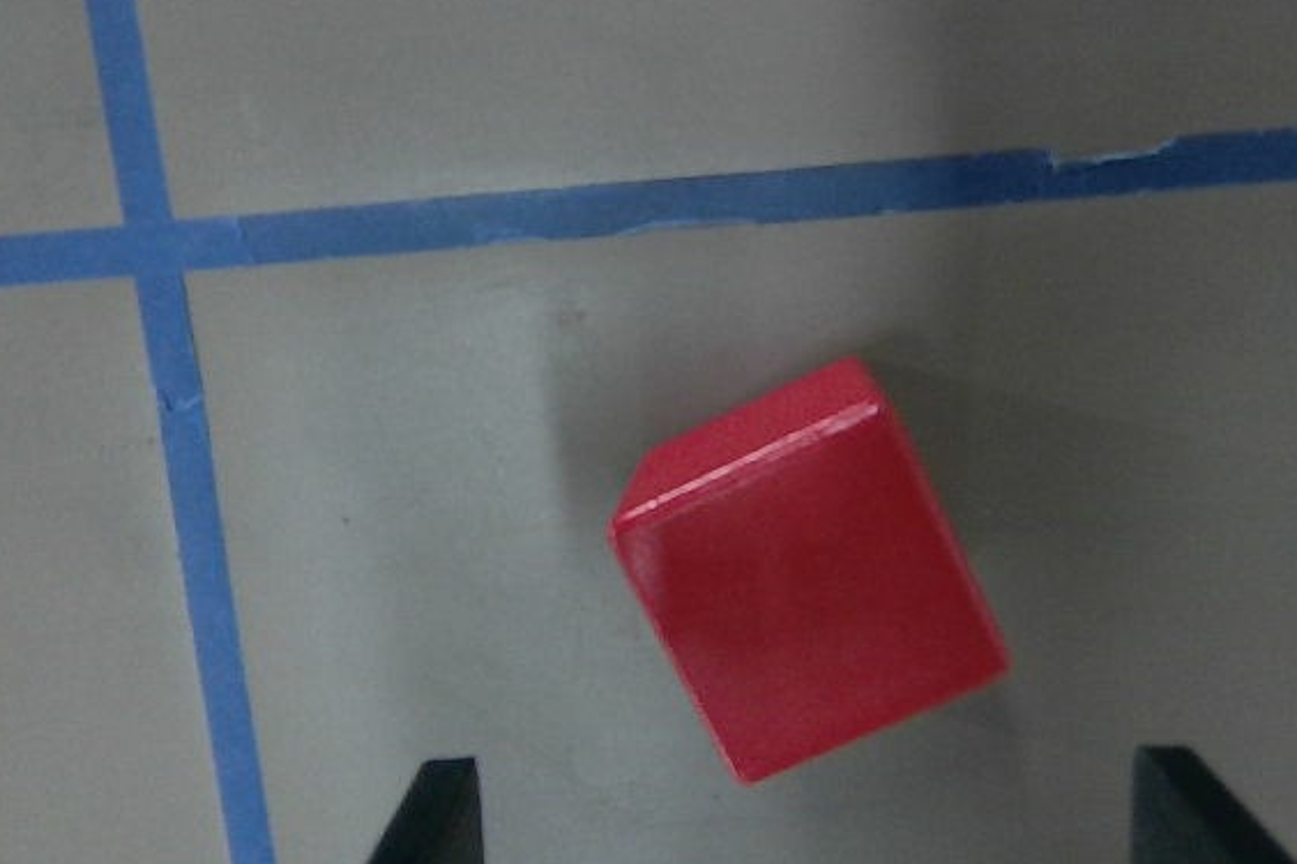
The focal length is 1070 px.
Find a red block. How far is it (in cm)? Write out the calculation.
Pixel: (798, 572)
Opposite edges: (663, 639), (937, 509)
Span in pixels = sqrt((937 - 663)**2 + (639 - 509)**2) = 303 px
True span ~ 4.8 cm
Depth = focal length * true span / span in pixels = 1070 * 4.8 / 303 = 17.0 cm
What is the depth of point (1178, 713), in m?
0.219
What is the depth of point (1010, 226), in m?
0.203
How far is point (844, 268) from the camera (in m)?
0.205
